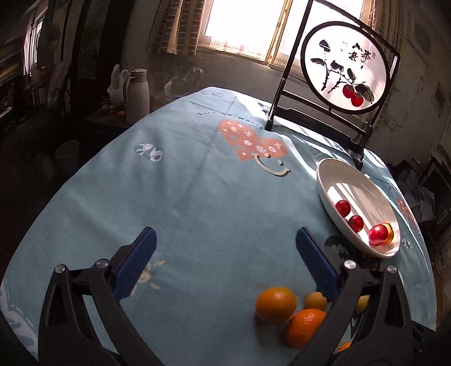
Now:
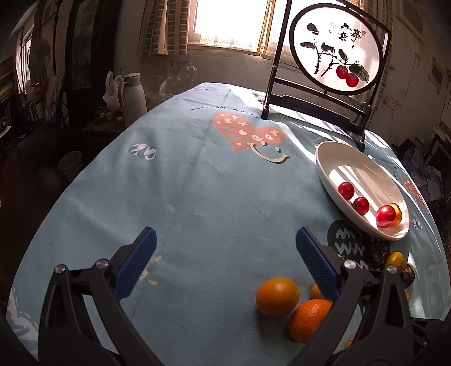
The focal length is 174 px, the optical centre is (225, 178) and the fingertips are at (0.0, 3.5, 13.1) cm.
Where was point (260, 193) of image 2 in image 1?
[262, 205]
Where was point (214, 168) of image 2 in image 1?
[219, 176]
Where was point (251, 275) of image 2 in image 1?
[252, 284]
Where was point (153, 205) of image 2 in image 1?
[157, 208]
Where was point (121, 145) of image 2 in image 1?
[126, 143]
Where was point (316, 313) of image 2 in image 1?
[312, 321]
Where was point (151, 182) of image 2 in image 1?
[156, 184]
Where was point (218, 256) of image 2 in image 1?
[221, 264]
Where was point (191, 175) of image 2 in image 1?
[197, 181]
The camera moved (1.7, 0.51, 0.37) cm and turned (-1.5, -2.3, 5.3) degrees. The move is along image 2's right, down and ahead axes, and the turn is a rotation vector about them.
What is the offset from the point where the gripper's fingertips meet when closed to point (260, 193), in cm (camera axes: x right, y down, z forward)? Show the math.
Match in image 1: (262, 205)
Lens distortion: too large to triangulate
Estimated depth ≈ 22.9 cm
Right of the camera ≈ 4.7 cm
Down from the camera ≈ 2.1 cm
From the fingertips = (right, down, depth) − fingertips = (4.7, 2.1, 22.9) − (0.0, 3.5, 13.1) = (4.7, -1.4, 9.8) cm
Would closing now pinch that exact spot? no
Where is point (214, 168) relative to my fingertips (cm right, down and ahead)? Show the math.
Match in image 1: (219, 176)
Lens distortion: small
Without the rotation = (219, 176) rotated by (1.5, 2.3, -5.3) degrees = (226, 172)
Shift in x = 226 − 214 = 12 px
Pixels from centre = 226 − 225 = 1 px
Depth = (focal length × move right − pixels from centre × move ahead) / shift = (174 × 1.7 − 1 × 0.37) / 12 = (295.8 − 0.37) / 12 = 295.43 / 12 = 24.6 cm
Right of the camera = (x − centre x) × depth / focal length = (214 − 225) × 24.6 / 174 = -1.6 cm
Down from the camera = (y − centre y) × depth / focal length = (168 − 178) × 24.6 / 174 = -1.4 cm
From the fingertips = (right, down, depth) − fingertips = (-1.6, -1.4, 24.6) − (0.0, 3.5, 13.1) = (-1.6, -4.9, 11.5) cm
Would closing now pinch that exact spot? no
